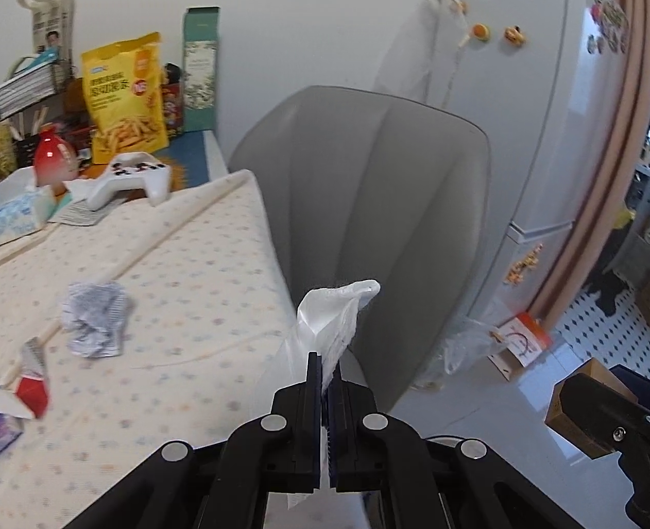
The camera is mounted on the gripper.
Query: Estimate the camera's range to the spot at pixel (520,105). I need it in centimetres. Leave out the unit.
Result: 66.9
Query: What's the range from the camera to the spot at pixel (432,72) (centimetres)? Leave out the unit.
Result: 90.7
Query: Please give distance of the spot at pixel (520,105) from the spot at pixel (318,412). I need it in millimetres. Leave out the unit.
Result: 930
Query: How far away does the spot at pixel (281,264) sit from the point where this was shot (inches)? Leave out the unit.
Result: 24.8
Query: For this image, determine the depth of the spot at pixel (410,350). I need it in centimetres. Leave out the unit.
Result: 45.1
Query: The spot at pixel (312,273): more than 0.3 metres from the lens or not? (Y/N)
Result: Y
